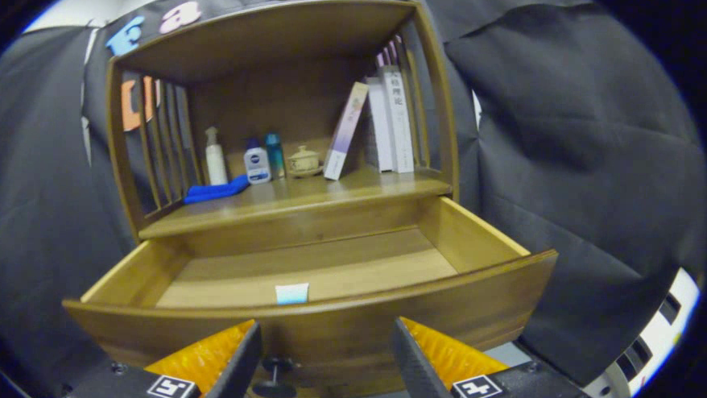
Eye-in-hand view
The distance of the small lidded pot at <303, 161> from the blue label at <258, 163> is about 0.12 metres.
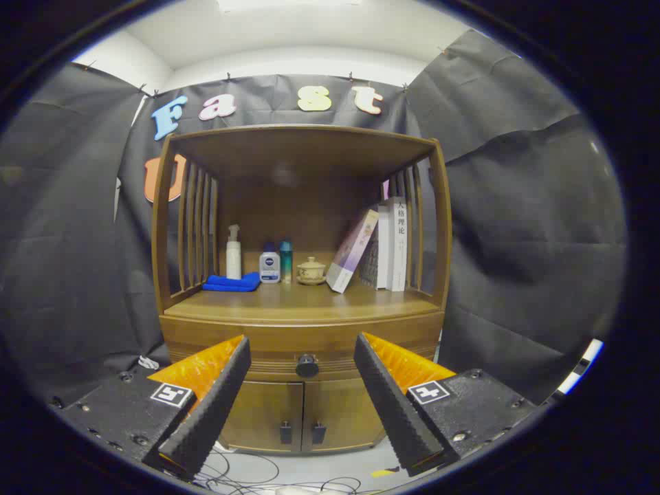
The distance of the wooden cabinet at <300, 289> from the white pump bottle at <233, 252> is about 0.23 metres.
